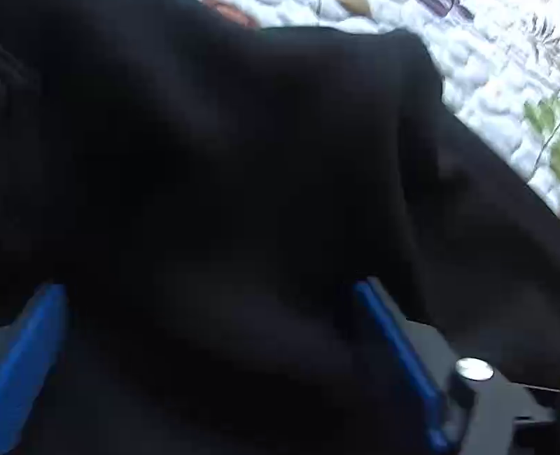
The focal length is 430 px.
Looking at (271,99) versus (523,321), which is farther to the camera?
(523,321)

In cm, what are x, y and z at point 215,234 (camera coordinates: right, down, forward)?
(-1.7, 0.2, 11.1)

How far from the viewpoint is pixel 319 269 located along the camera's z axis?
12.0 centimetres

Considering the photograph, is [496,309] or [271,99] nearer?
[271,99]

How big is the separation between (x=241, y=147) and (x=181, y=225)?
2.6 cm

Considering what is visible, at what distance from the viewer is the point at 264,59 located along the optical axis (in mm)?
114

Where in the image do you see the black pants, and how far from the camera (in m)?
(85, 181), 0.102 m

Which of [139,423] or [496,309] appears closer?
[139,423]

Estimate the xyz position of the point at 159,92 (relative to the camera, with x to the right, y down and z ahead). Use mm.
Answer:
(-30, -34, 101)

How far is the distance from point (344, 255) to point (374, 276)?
12mm

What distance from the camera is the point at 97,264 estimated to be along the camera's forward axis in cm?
10.5

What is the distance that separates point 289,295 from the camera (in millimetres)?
117

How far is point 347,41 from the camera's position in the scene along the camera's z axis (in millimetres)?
124

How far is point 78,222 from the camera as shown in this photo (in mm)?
103

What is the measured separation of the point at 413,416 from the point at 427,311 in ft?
0.190

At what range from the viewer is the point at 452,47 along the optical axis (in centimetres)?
21.2

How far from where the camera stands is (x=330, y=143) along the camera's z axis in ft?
0.380
